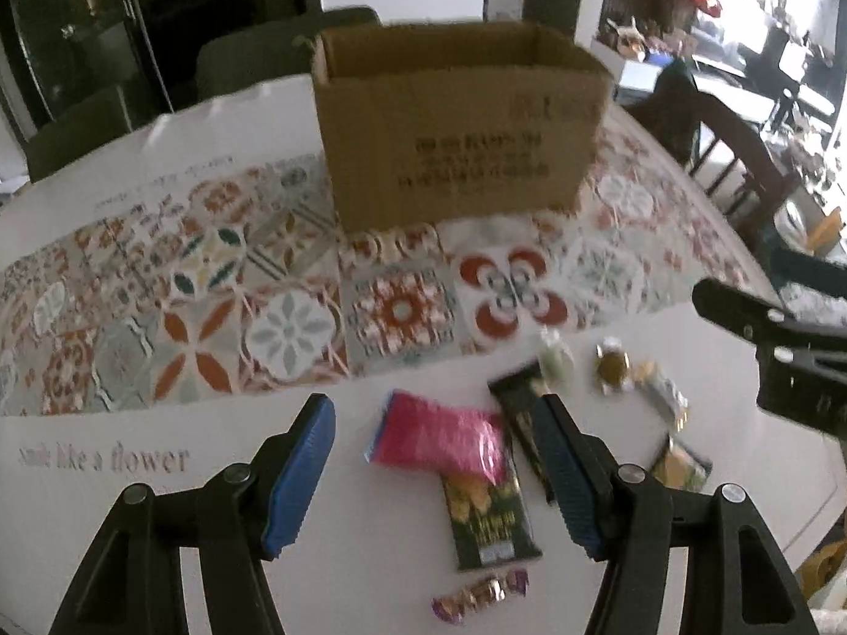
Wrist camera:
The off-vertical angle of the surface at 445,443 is 79°.
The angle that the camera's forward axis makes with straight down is 31°.
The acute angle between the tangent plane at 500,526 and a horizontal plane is 1°.
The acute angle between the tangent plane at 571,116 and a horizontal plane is 89°.
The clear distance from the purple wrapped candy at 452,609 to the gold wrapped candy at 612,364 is 14 cm.
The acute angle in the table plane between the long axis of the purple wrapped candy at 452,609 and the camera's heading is 67°.
